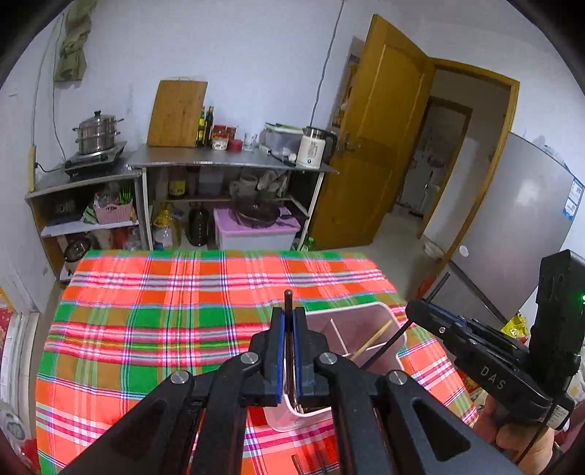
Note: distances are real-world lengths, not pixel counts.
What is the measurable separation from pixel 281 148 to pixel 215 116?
50.1 centimetres

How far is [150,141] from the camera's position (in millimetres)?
1077

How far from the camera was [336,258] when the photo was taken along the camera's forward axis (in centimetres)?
58.5

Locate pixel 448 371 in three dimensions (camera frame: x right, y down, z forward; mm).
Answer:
(322, 235, 328)

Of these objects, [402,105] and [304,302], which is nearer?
[304,302]

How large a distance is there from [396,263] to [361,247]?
1.307 ft

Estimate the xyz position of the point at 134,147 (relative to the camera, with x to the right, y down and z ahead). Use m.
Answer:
(-1.010, -0.702, 1.071)

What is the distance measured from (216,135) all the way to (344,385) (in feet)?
4.909

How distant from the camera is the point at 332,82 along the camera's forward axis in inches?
52.20

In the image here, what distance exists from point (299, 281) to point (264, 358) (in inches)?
15.78

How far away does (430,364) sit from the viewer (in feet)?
1.118

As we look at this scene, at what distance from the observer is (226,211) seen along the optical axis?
1.421 meters

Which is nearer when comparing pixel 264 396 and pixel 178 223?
pixel 264 396

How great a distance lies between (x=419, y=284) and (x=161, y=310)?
2.126 m

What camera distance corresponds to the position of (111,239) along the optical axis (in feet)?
3.669

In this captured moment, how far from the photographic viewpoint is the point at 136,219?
966 millimetres

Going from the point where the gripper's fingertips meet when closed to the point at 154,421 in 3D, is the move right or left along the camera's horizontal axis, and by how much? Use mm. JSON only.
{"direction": "left", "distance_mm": 41}

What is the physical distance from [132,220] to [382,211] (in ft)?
6.562

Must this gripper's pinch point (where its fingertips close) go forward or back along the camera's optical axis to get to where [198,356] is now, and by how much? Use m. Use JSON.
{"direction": "forward", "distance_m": 0.147}

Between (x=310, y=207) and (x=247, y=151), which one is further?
(x=310, y=207)

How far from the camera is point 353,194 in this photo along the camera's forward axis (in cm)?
166.1

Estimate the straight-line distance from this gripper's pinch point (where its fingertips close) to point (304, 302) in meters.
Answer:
0.298

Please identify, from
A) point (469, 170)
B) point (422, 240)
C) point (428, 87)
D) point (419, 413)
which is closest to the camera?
point (419, 413)

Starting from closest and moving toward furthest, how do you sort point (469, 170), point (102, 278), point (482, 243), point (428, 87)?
point (102, 278), point (482, 243), point (428, 87), point (469, 170)

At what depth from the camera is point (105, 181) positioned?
80.3cm

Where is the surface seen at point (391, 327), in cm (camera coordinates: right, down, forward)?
(12.4, 8.7, 24.4)

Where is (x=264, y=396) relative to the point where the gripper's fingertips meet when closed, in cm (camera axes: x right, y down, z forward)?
(-0.9, 1.5, -6.3)
